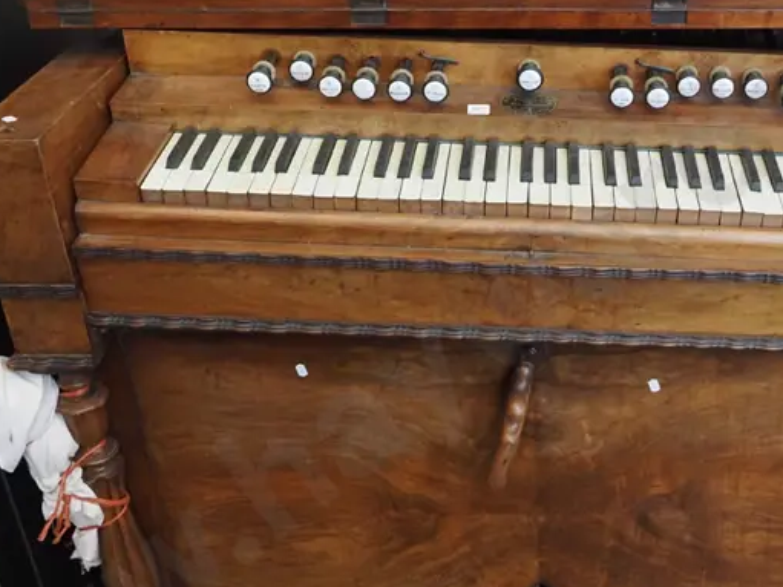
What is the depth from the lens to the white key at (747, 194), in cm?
125.0
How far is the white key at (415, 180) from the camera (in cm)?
124.6
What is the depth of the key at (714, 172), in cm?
126.1
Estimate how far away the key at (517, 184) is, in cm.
124.8
